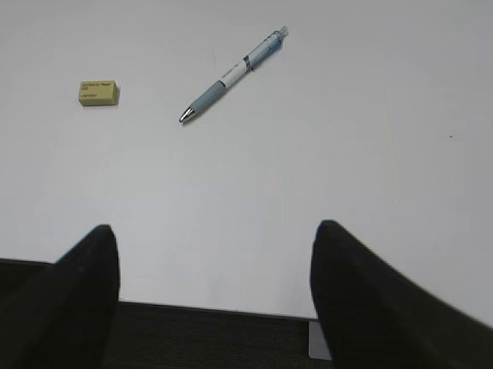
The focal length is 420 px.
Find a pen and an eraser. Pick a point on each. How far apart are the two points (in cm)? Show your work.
Pen: pixel (273, 42), depth ~ 40.4 cm
Eraser: pixel (99, 92), depth ~ 38.6 cm
Gap across the image ~ 16.9 cm
Depth gap = 40.4 - 38.6 = 1.8 cm
Straight-line distance = sqrt(gap across the image**2 + depth gap**2) = sqrt(16.9**2 + 1.8**2) = 17.0 cm
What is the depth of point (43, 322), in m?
0.07
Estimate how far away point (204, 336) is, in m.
1.01
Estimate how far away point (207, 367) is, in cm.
98.7
